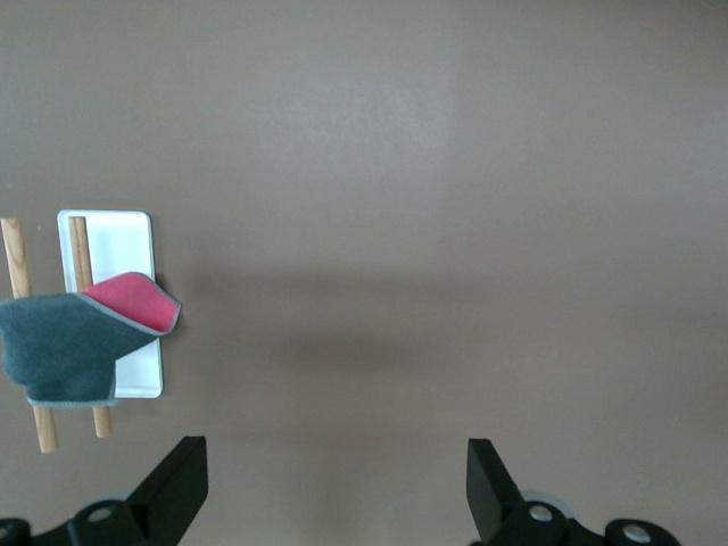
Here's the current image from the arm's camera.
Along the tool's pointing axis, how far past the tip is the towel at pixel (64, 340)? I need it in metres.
0.255 metres.

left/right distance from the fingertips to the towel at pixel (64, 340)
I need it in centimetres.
Left by 28.2 centimetres.

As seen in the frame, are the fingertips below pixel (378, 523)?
No.

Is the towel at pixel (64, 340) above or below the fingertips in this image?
Above.

